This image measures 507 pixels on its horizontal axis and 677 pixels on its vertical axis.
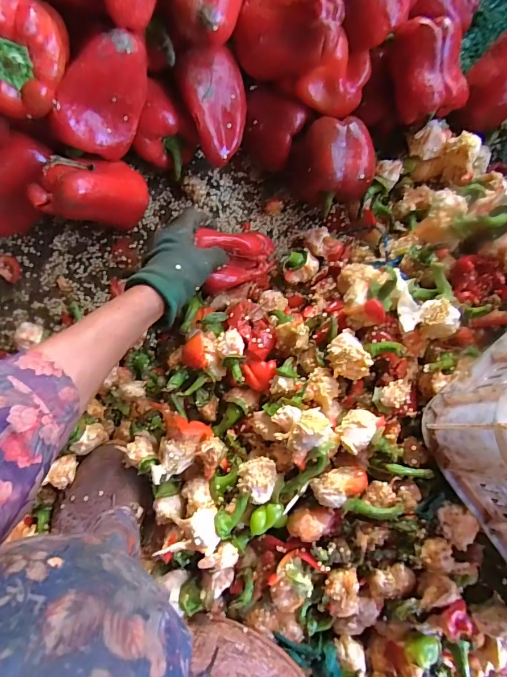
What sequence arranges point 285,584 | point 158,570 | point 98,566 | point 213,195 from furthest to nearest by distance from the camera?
1. point 213,195
2. point 158,570
3. point 285,584
4. point 98,566

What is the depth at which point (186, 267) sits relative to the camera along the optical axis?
0.38 m

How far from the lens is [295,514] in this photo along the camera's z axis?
1.253 ft

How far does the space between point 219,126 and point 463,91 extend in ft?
0.82

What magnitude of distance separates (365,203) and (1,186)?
1.318ft

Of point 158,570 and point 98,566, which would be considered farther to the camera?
point 158,570

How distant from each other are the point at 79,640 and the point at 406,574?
0.35 meters

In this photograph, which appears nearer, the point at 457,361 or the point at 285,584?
the point at 285,584

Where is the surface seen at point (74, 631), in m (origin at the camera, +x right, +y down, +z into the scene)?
(-0.054, 0.089, 0.117)

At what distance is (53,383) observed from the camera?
0.907ft

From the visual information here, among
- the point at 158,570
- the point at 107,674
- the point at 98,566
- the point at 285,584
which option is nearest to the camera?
the point at 107,674

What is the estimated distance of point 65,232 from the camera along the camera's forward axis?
0.47 m

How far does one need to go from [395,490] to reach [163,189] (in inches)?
16.91

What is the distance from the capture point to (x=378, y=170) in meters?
0.44

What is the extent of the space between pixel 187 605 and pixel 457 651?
259 millimetres

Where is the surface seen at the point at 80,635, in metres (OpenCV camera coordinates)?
(-0.052, 0.090, 0.117)

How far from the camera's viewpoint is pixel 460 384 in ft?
1.29

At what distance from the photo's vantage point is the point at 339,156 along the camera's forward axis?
409 mm

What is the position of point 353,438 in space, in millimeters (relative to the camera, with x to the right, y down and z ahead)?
(96, 95, 368)

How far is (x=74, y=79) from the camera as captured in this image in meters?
0.33

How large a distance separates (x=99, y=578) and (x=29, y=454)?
14.3cm

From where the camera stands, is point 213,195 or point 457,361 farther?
point 213,195

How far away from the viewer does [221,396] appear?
447 mm
